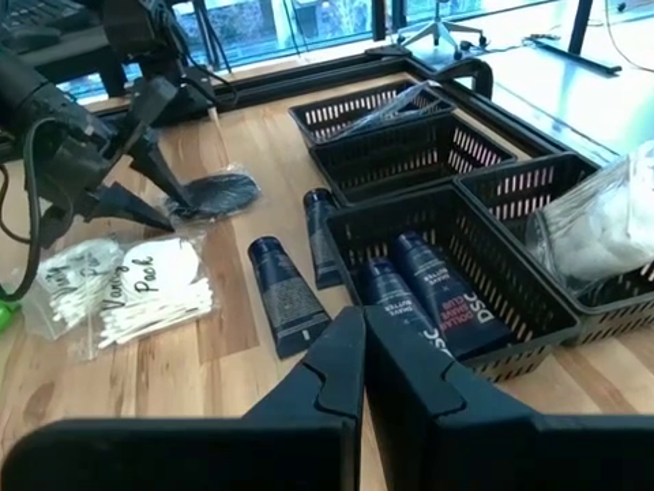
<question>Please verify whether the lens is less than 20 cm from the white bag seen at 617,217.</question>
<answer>no</answer>
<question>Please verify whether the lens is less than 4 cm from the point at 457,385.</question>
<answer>no</answer>
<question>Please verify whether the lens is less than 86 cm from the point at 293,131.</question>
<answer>yes</answer>
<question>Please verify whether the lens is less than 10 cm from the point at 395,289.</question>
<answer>no</answer>
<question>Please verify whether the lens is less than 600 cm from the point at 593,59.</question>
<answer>yes</answer>
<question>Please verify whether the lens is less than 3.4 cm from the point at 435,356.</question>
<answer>no</answer>
